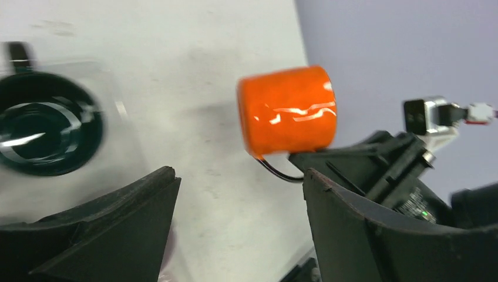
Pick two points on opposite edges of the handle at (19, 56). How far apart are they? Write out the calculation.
Physical size ≈ 2.8 cm
Opposite edges: (17, 41), (23, 73)
Size in the image = √((23 - 17)² + (73 - 41)²) = 33 px
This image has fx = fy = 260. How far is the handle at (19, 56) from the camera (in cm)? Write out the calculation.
Depth = focal length · physical size / size in the image = 260 · 2.8 / 33 = 22.1 cm
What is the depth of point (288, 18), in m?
0.599
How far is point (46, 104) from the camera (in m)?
0.234
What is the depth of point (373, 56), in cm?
58.6
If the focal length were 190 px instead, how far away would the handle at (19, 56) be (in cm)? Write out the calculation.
Depth = focal length · physical size / size in the image = 190 · 2.8 / 33 = 16.1 cm
